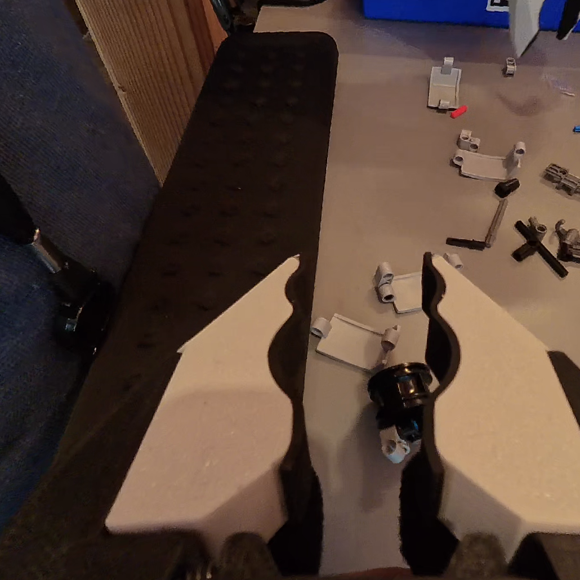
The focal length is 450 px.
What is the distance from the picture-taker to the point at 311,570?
0.18m

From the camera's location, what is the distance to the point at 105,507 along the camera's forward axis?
6.8 centimetres

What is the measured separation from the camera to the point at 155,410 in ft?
0.27

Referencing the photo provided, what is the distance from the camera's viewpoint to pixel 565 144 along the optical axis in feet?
1.02

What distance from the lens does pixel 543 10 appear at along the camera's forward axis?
1.280 ft

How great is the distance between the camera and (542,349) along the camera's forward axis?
0.09 metres

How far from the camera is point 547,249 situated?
25.3cm

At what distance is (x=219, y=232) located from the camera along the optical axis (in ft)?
0.87

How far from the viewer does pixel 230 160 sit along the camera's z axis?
30.1 cm
